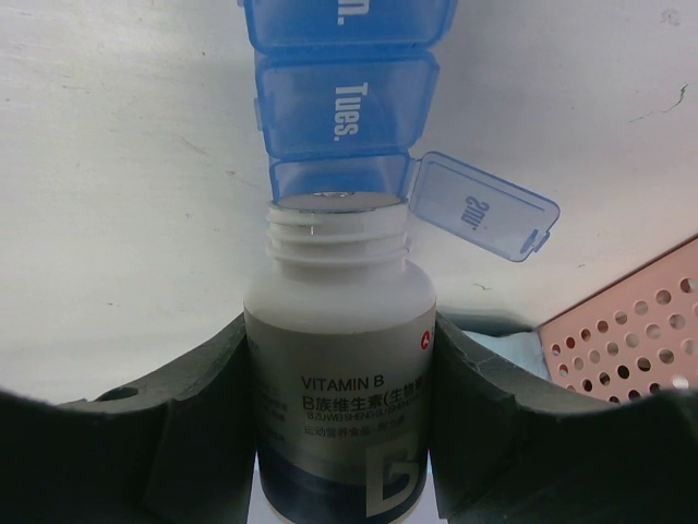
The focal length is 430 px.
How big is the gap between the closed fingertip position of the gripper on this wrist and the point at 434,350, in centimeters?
4.5

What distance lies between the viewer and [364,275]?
94 millimetres

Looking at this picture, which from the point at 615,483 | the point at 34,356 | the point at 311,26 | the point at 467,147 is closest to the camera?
the point at 615,483

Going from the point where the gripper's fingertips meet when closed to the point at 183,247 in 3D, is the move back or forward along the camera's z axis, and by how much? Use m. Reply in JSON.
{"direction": "forward", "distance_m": 0.020}

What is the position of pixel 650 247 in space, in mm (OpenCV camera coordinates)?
(174, -9, 242)

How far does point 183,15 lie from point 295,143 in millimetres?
36

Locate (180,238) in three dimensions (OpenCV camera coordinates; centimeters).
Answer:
(-6.5, -1.0, 16.4)

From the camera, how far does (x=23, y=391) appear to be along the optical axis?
28.4 cm

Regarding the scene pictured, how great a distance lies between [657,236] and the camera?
0.231 meters

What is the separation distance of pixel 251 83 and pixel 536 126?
0.094 meters

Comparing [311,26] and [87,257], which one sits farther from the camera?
[87,257]

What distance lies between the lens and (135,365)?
0.901 ft

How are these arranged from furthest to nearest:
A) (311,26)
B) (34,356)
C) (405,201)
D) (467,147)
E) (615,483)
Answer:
1. (34,356)
2. (467,147)
3. (405,201)
4. (311,26)
5. (615,483)

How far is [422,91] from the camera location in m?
0.094

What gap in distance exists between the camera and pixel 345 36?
0.262 ft

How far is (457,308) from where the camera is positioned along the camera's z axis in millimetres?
276

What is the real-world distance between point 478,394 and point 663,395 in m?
0.042

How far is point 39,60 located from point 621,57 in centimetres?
15.3

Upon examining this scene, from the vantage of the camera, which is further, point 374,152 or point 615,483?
point 374,152

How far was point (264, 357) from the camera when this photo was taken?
3.93 inches

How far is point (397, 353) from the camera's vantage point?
9.5cm

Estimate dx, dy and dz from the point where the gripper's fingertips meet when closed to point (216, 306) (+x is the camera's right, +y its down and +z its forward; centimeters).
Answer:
(-6.6, 0.5, 6.9)

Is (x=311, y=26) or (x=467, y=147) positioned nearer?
(x=311, y=26)

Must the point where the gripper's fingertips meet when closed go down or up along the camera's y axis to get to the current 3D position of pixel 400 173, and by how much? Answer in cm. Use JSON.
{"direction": "up", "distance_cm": 4.2}

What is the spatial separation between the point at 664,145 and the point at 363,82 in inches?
5.48

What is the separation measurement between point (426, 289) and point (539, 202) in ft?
0.121

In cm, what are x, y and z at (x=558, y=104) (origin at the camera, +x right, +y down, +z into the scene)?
(6.7, -5.1, 13.5)
